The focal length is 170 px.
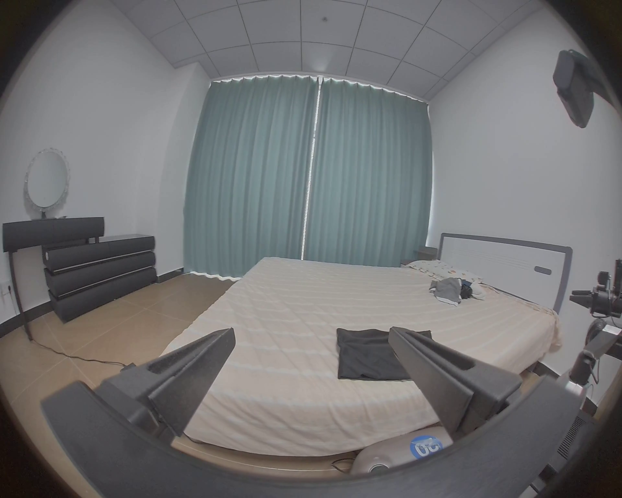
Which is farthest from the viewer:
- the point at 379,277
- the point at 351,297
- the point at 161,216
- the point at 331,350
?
the point at 161,216

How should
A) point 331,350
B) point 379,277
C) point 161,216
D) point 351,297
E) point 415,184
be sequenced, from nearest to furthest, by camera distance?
point 331,350 → point 351,297 → point 379,277 → point 161,216 → point 415,184

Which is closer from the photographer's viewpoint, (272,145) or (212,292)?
(212,292)

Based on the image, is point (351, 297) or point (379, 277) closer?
point (351, 297)

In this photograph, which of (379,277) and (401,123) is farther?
(401,123)

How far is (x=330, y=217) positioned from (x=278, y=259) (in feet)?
2.716

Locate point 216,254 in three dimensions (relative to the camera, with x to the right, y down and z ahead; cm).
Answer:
(-121.6, 7.5, 201.3)

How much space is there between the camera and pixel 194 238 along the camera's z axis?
195.6 centimetres

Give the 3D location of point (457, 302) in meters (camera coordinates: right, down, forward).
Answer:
(0.846, 0.306, 0.751)

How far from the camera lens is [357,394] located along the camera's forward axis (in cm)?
29.2

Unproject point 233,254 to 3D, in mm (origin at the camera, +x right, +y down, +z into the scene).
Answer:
(-979, 61, 2021)

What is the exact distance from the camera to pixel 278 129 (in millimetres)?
1805

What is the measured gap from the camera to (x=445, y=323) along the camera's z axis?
1.883 ft

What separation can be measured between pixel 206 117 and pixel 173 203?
1.283 m

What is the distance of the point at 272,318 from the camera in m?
0.570

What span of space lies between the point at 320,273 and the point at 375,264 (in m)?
1.123

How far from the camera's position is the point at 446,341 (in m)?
0.452

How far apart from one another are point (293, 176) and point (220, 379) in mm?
1984

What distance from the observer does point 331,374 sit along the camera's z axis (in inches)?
13.51

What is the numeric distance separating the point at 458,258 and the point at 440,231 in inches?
18.90

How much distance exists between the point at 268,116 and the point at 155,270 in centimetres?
230.7

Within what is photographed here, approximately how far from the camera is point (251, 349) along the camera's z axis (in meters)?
0.393

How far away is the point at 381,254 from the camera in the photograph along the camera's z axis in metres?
2.080
